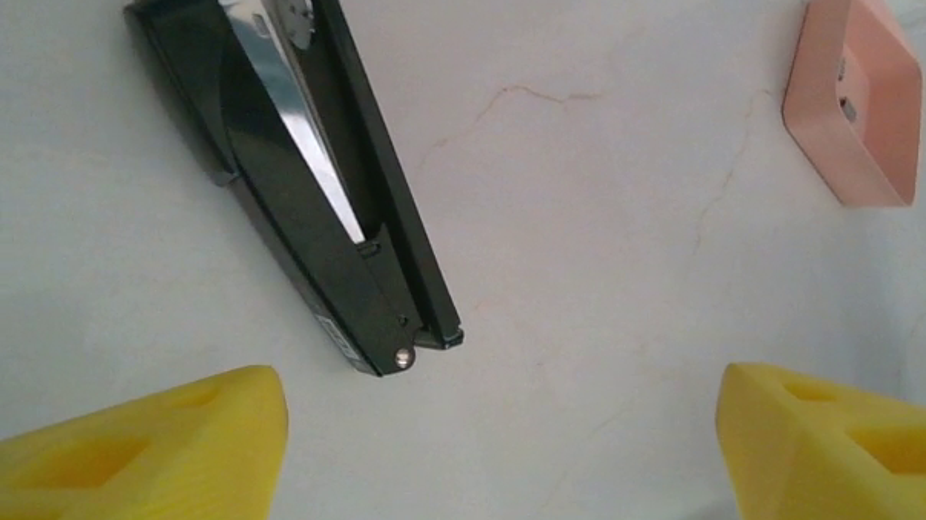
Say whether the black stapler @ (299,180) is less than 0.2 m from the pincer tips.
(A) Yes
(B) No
A
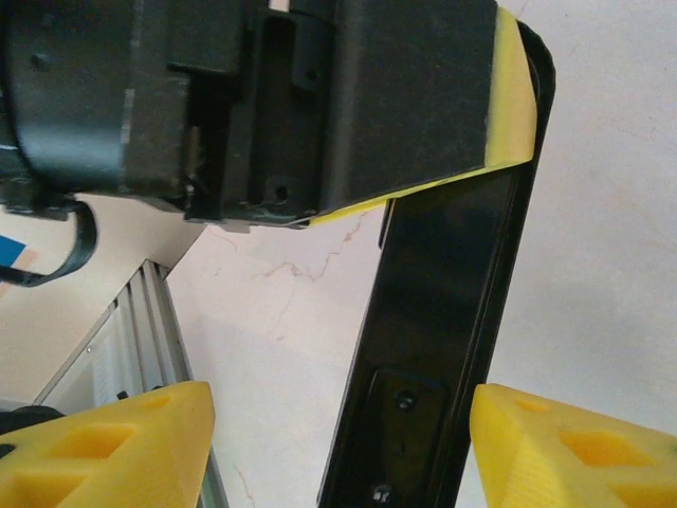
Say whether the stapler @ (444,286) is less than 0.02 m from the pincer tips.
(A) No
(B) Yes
A
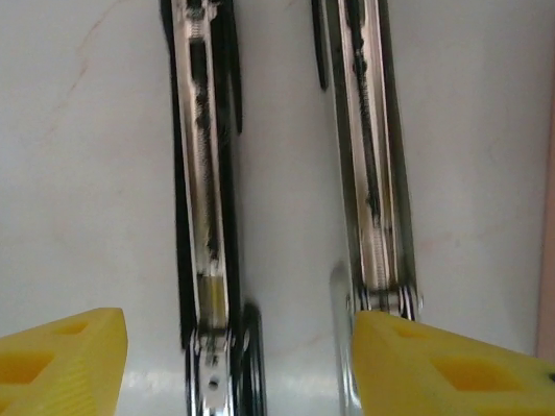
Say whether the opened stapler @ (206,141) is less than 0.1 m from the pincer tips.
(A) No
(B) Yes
B
